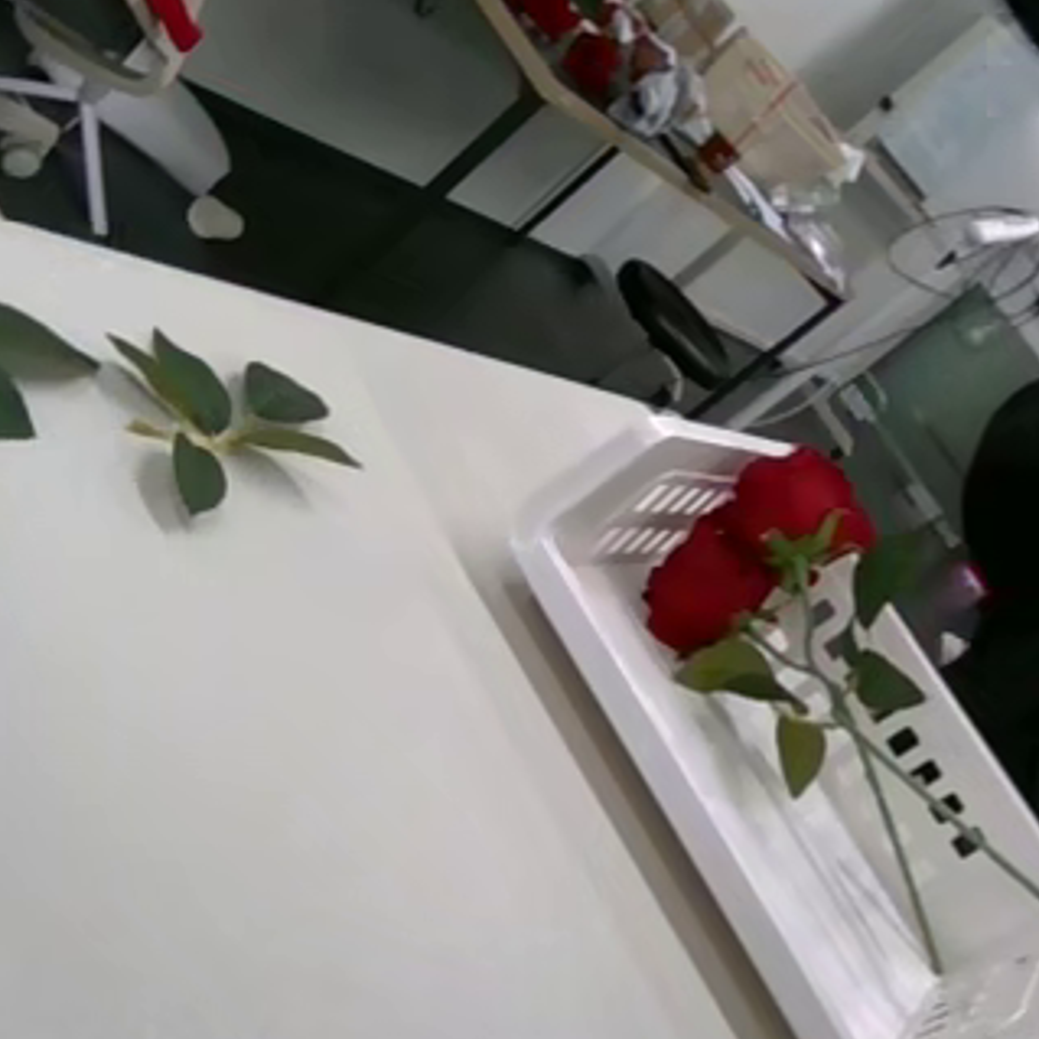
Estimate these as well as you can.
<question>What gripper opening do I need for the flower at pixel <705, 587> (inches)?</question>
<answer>2.9 in</answer>
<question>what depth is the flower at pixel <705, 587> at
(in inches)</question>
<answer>30.3 in</answer>
